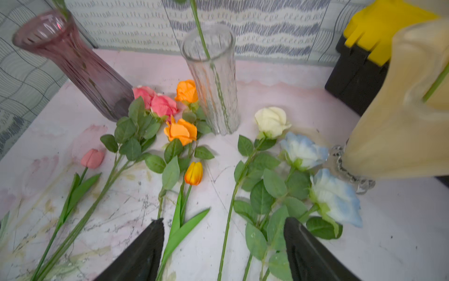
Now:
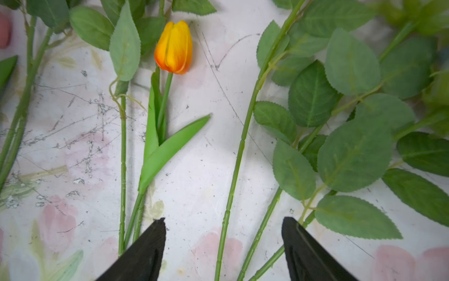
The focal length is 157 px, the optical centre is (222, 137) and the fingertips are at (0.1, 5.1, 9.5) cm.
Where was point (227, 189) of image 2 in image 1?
[219, 258]
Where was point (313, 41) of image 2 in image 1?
[258, 171]
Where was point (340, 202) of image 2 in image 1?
[279, 257]
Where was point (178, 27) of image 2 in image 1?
[197, 164]
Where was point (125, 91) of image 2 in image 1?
[164, 194]
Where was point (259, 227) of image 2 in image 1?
out of view
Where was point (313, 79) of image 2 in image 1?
[261, 188]
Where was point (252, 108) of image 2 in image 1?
[232, 203]
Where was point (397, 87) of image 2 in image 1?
[297, 193]
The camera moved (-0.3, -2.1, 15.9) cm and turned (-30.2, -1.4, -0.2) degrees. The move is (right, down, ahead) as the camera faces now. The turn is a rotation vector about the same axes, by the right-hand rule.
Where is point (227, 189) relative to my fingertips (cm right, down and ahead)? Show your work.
Match in image 1: (219, 258)
Lens distortion: small, but non-square pixels can throw off triangulation
Depth by eye ≈ 17.5 cm
Right of the camera ≈ 0.6 cm
Down from the camera ≈ 5.4 cm
From the fingertips = (right, down, depth) - fingertips = (0.6, 5.4, 17.5) - (0.1, 5.1, 9.5) = (0.5, 0.3, 8.0) cm
Between the fingers? no
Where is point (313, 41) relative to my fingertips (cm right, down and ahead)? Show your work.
Match in image 1: (258, 171)
Lens distortion: small
With the camera's turn undone = (258, 171) rotated by (30.2, 1.4, 0.2) degrees = (263, 86)
Parallax in x = 263 - 313 = -50 px
Pixels from centre = 263 - 222 = 41 px
Depth = (focal length · move right - pixels from centre · move ahead) / parallax = (157 · (-0.3) - 41 · 15.9) / (-50) = (-47.1 - 651.9) / (-50) = -699 / (-50) = 14.0 cm
Right of the camera ≈ 8.2 cm
Down from the camera ≈ -7.9 cm
From the fingertips = (right, down, depth) - fingertips = (8.2, -7.9, 14.0) - (0.1, 5.1, 9.5) = (8.1, -13.0, 4.5) cm
Between the fingers? no
